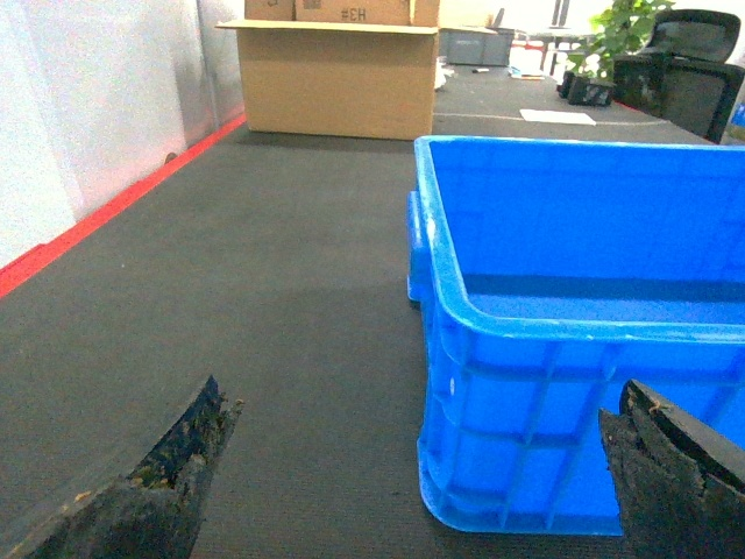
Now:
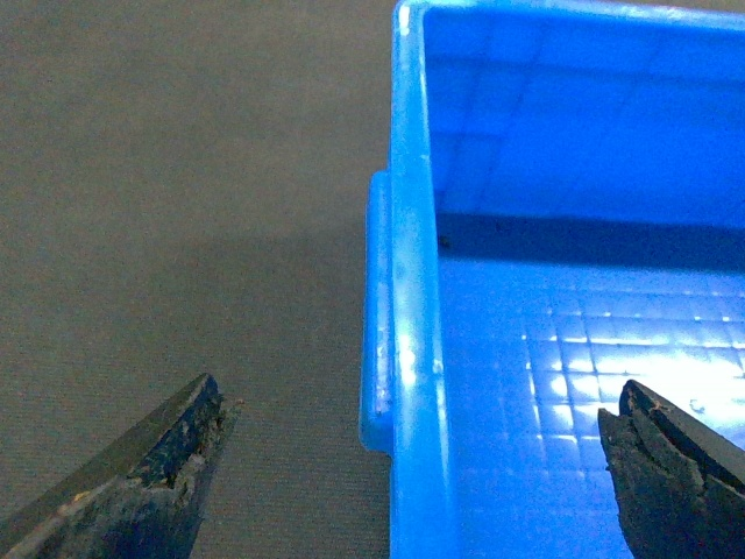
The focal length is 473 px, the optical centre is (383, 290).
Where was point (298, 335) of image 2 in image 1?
[358, 333]
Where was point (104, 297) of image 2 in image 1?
[234, 314]
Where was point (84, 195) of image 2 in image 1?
[219, 270]
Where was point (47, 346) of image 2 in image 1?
[201, 335]
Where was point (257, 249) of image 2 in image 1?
[330, 294]
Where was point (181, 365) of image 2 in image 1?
[284, 344]
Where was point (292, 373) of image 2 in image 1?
[355, 349]
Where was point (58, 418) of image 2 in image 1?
[209, 366]
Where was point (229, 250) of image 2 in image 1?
[312, 294]
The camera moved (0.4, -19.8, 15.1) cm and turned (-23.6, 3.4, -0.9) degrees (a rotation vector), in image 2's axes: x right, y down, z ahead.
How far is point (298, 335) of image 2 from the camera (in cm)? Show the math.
Match in image 1: (358, 333)
Lens distortion: small
Without the rotation = (358, 333) rotated by (23.6, -3.4, 0.9) degrees = (328, 132)
Disparity in y = 132 - 335 = -203 px
Pixels from centre = 132 - 290 = -158 px
Depth = (focal length * move down - pixels from centre * move ahead) / disparity = (473 * (-19.8) - (-158) * 15.1) / (-203) = (-9365.4 - (-2385.8)) / (-203) = -6979.6 / (-203) = 34.4 cm
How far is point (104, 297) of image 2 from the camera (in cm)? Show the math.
Match in image 1: (234, 314)
Lens distortion: small
Without the rotation = (234, 314) rotated by (23.6, -3.4, 0.9) degrees = (192, 107)
Disparity in y = 107 - 297 = -190 px
Pixels from centre = 107 - 290 = -183 px
Depth = (focal length * move down - pixels from centre * move ahead) / disparity = (473 * (-19.8) - (-183) * 15.1) / (-190) = (-9365.4 - (-2763.3)) / (-190) = -6602.1 / (-190) = 34.7 cm
